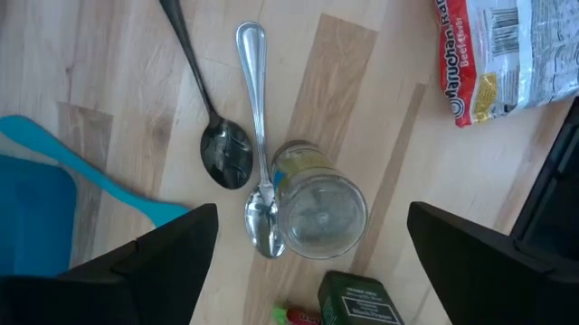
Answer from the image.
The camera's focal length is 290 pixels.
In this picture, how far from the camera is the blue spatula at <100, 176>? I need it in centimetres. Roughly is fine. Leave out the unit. 23
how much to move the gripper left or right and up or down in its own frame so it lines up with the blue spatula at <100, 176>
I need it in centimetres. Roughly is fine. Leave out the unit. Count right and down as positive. [-16, 3]
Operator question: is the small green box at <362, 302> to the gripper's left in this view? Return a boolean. False
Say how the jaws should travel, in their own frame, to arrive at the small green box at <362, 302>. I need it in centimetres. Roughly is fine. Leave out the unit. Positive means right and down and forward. [5, 13, 9]
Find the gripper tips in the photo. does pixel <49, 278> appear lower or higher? Lower
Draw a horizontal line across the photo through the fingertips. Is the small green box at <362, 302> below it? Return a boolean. True
